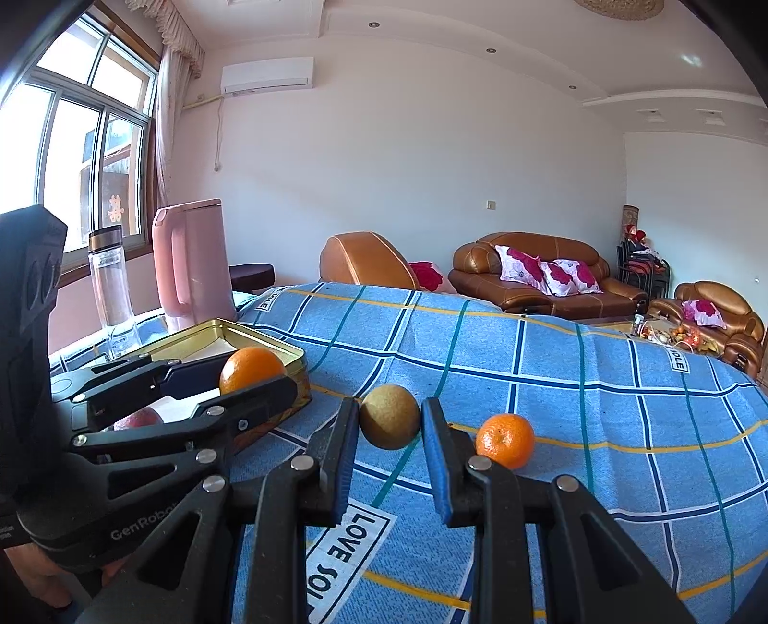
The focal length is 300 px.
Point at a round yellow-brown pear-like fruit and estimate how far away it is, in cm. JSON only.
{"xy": [390, 415], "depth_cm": 11.2}
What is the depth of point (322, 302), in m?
0.434
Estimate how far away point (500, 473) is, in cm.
7.1
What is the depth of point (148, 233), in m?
1.577
